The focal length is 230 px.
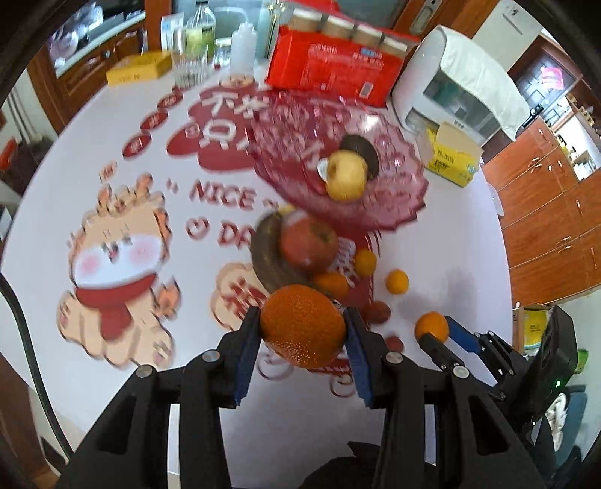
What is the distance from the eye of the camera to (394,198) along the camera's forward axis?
0.321 meters

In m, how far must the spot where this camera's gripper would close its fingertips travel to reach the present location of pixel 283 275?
0.117

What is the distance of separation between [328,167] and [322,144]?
93 mm

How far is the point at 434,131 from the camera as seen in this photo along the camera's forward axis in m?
0.411

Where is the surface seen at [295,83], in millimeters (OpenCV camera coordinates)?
(-8, -364, 392)

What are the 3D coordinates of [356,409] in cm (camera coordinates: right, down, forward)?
(7.5, 20.1, 24.8)

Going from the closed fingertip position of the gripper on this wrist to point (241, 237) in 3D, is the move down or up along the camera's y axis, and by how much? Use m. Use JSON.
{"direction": "up", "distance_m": 0.057}

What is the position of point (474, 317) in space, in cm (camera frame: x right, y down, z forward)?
(33.4, 11.9, 33.6)

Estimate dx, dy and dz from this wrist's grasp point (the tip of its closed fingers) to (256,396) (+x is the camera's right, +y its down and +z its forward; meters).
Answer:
(-0.049, 0.130, 0.100)

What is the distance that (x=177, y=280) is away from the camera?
0.253 meters

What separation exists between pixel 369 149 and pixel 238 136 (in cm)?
21.5

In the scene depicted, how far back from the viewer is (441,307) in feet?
1.062

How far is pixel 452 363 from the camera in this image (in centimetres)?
15.6

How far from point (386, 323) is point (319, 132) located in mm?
332

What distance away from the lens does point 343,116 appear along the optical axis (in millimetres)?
357

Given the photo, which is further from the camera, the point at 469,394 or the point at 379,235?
the point at 379,235

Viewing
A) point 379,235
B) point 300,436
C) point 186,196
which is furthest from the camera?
point 379,235

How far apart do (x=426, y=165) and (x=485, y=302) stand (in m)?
0.315

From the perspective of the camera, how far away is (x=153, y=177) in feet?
0.940

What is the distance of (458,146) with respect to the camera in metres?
0.384

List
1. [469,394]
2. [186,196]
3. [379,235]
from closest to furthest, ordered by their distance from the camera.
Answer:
[469,394] → [186,196] → [379,235]

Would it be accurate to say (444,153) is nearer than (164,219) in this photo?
No

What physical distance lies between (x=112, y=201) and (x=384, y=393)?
389 mm

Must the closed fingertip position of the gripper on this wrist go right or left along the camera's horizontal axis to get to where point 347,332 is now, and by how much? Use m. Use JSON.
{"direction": "right", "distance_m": 0.024}

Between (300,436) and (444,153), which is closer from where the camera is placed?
(300,436)

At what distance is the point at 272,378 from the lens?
0.242m

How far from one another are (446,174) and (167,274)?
0.558 meters
